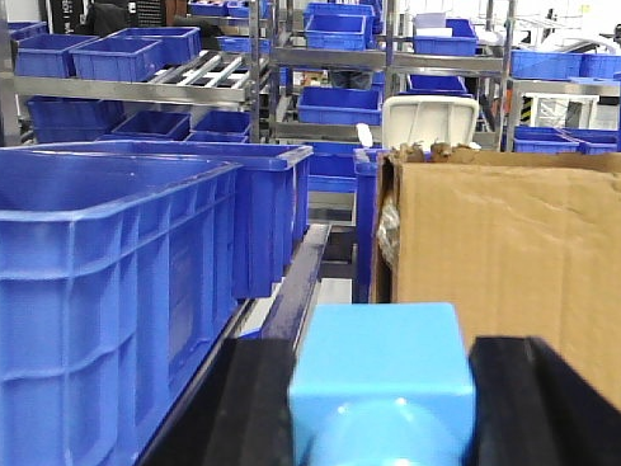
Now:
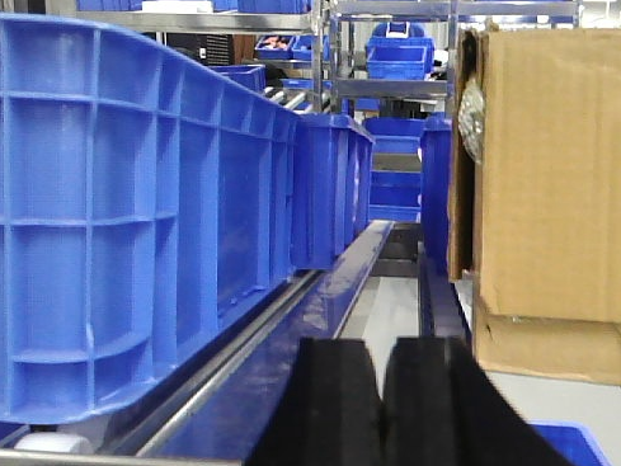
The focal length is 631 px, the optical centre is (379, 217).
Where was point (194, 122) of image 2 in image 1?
[148, 241]
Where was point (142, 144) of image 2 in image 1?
[107, 286]
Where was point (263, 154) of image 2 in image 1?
[206, 218]
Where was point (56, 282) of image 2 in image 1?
[39, 419]
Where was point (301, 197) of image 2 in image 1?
[241, 236]
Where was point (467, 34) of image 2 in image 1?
[386, 156]
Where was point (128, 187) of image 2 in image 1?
[96, 328]
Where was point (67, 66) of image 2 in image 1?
[45, 248]
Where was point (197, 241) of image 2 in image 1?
[151, 337]
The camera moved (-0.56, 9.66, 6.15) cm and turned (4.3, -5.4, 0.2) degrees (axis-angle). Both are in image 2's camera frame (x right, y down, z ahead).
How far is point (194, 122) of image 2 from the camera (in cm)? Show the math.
Match in image 1: (148, 241)
Lens distortion: small
Without the rotation = (148, 241) rotated by (-4.3, 5.4, -0.2) degrees = (212, 288)
Disparity in y = 288 - 122 = 166 px
Pixels from centre = 288 - 217 = 71 px
Depth = (focal length × move down - pixels from centre × move ahead) / disparity = (631 × 9.66 - 71 × 6.15) / 166 = (6095.46 - 436.65) / 166 = 5658.81 / 166 = 34.1 cm
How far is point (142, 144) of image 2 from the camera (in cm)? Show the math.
Match in image 1: (107, 286)
Lens distortion: small
Without the rotation = (107, 286) rotated by (-4.3, 5.4, -0.2) degrees = (173, 332)
Disparity in y = 332 - 144 = 188 px
Pixels from centre = 332 - 217 = 115 px
Depth = (focal length × move down - pixels from centre × move ahead) / disparity = (631 × 9.66 - 115 × 6.15) / 188 = (6095.46 - 707.25) / 188 = 5388.21 / 188 = 28.7 cm
